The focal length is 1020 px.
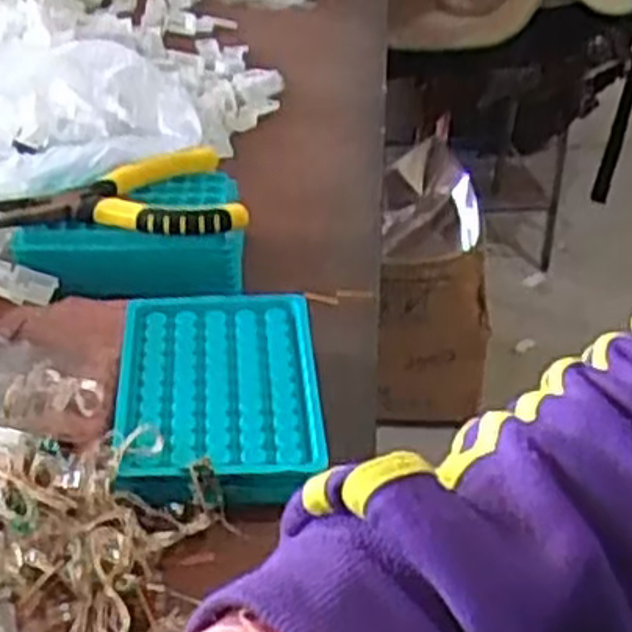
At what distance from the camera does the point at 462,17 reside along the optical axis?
1.71 m

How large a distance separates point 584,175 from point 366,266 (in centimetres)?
172.0

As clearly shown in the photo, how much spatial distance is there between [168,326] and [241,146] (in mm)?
310

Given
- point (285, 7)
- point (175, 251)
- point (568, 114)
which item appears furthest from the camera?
point (568, 114)

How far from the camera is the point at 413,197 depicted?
1719 mm

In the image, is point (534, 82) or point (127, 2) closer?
point (127, 2)

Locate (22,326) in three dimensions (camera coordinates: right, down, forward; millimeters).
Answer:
(-163, 6, 560)

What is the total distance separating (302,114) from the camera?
846 mm

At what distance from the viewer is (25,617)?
38.9cm

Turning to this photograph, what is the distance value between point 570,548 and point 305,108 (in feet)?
2.02

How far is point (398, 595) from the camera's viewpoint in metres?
0.28

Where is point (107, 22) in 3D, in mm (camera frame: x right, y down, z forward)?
(-194, -273, 931)

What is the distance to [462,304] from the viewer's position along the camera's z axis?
1.45 meters

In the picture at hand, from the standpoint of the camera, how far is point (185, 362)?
1.681ft

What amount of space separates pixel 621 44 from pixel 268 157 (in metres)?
1.37

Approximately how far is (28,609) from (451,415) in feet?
3.90

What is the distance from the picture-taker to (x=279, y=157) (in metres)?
0.79

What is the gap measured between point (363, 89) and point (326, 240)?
23.5cm

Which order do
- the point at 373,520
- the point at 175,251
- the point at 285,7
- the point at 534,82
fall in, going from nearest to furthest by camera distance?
the point at 373,520
the point at 175,251
the point at 285,7
the point at 534,82

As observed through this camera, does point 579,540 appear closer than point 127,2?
Yes

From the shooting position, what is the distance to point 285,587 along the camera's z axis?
276 mm

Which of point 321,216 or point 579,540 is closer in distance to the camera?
point 579,540

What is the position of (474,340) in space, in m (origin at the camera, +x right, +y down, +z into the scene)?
(0.227, 0.034, 1.488)
